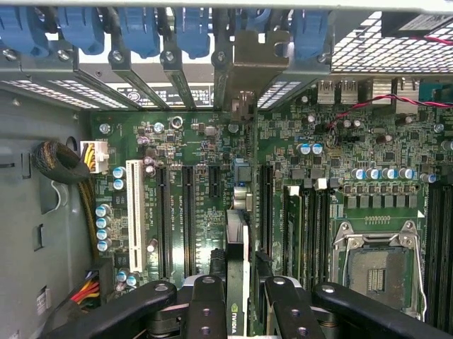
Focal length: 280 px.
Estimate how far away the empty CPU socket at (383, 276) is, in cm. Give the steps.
Real size ≈ 5.8 cm
Edges: (346, 274), (411, 279)
Apparent size = √((411 − 346)² + (279 − 274)²) = 65 px
Depth = focal length × real size / apparent size = 280 × 5.8 / 65 = 25.0 cm
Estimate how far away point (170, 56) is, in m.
0.108
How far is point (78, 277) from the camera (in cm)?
20.4
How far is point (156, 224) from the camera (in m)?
0.222
